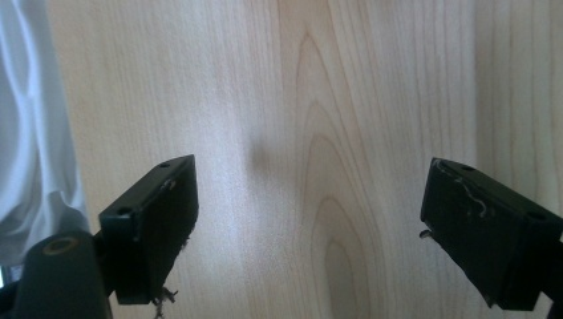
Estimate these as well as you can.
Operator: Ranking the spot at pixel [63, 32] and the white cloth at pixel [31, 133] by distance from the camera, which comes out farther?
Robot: the white cloth at pixel [31, 133]
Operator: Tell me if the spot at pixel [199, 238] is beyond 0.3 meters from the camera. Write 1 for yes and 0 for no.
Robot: 0
